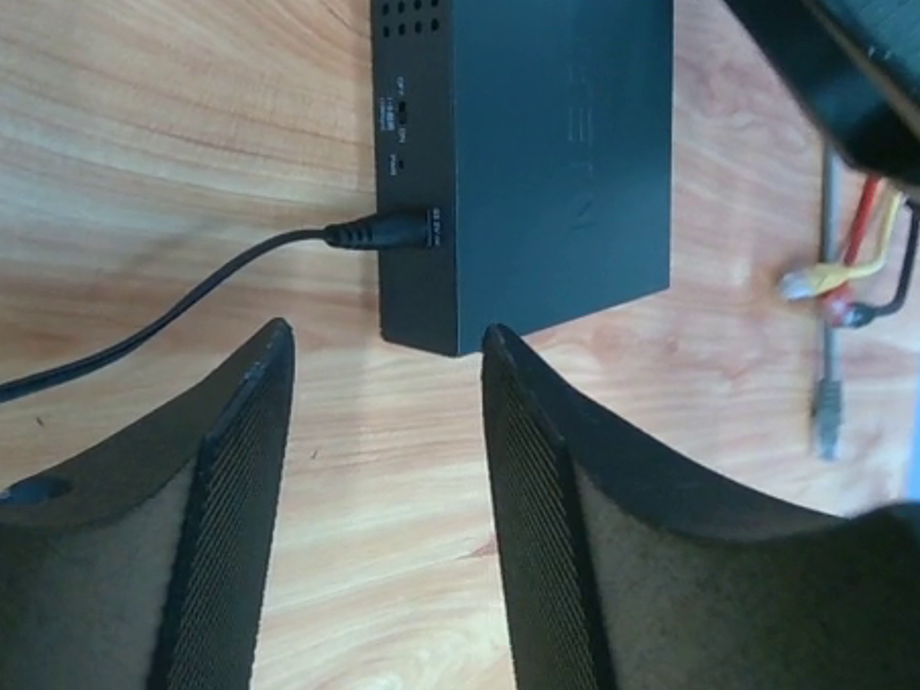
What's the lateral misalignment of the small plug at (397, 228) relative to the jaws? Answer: Right by 0.3 cm
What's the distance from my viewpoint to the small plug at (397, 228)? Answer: ~17.1 cm
